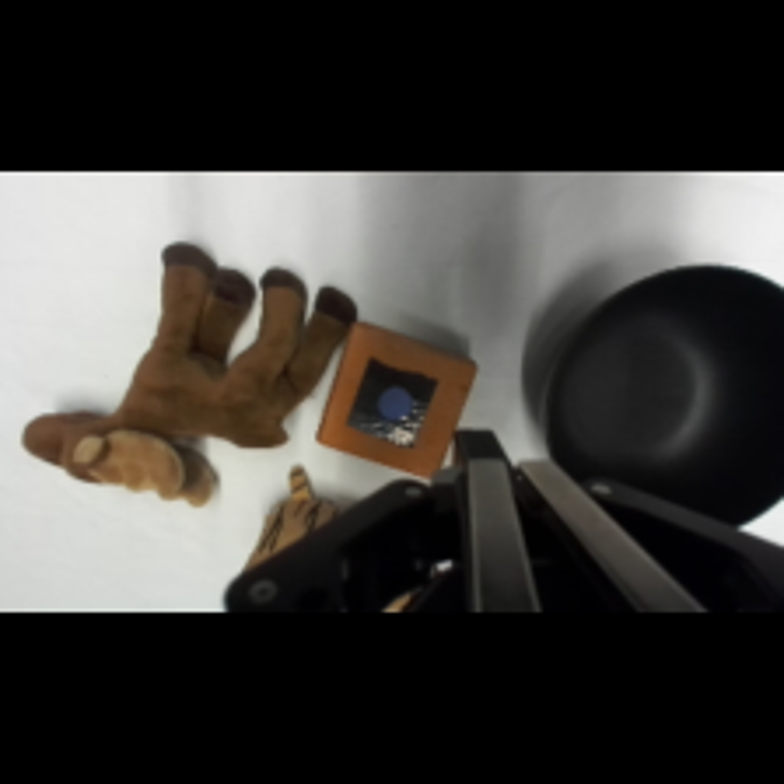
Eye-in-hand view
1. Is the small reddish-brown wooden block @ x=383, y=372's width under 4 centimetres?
No.
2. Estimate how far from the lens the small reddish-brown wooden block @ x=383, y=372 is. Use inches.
11.5
